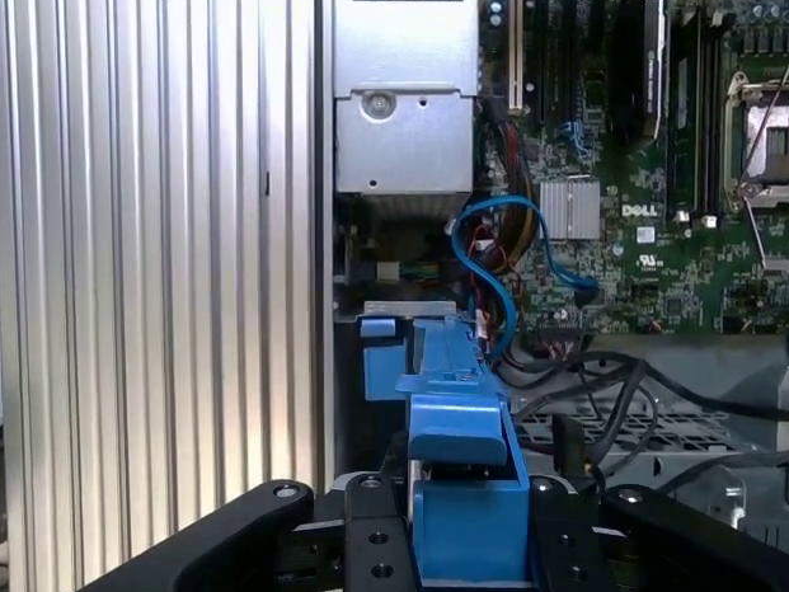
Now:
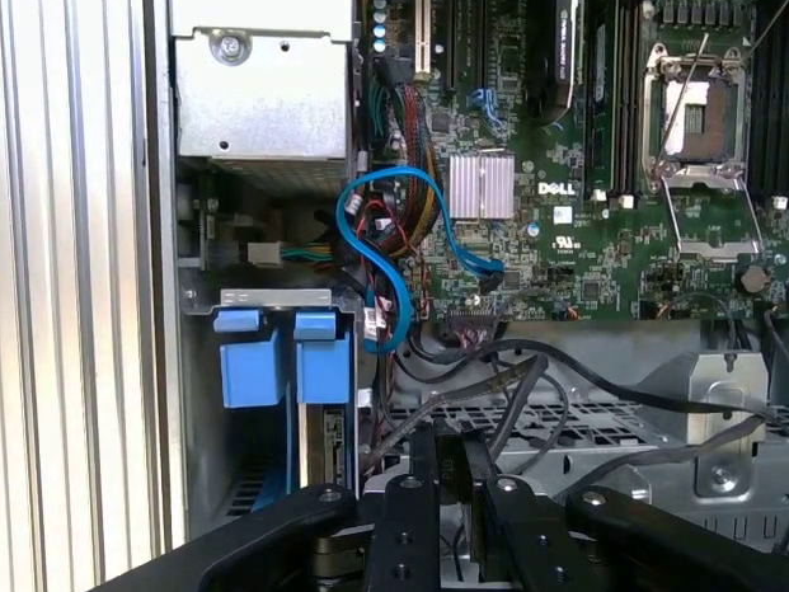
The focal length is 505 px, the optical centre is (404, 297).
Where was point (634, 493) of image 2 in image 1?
[728, 491]
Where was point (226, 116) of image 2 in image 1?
[375, 159]
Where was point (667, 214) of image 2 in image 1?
[750, 232]
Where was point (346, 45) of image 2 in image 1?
[472, 98]
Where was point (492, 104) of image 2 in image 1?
[579, 135]
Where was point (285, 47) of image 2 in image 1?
[423, 103]
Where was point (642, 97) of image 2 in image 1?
[723, 122]
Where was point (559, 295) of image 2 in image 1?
[643, 310]
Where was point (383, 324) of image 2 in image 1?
[484, 335]
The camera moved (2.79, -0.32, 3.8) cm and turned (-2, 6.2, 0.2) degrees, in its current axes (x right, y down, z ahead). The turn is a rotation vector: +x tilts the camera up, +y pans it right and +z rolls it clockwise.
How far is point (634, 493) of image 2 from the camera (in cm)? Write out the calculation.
Match in image 1: (728, 491)
Lens distortion: small
With the camera's turn undone = (728, 491) rotated by (2, -6.2, -0.2) degrees = (653, 459)
Parallax in y = 459 − 493 = -34 px
Pixels from centre = 459 − 297 = 162 px
Depth = (focal length × move down − pixels from centre × move ahead) ÷ parallax = (505 × (-0.32) − 162 × 3.8) ÷ (-34) = (-161.6 − 615.6) ÷ (-34) = -777.2 ÷ (-34) = 22.9 cm
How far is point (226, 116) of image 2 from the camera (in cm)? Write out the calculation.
Match in image 1: (375, 159)
Lens distortion: small
With the camera's turn undone = (375, 159) rotated by (2, -6.2, -0.2) degrees = (318, 138)
Parallax in x = 318 − 226 = 92 px
Pixels from centre = 318 − 404 = -86 px
Depth = (focal length × move right − pixels from centre × move ahead) ÷ parallax = (505 × 2.79 − (-86) × 3.8) ÷ 92 = (1408.95 − (-326.8)) ÷ 92 = 1735.75 ÷ 92 = 18.9 cm
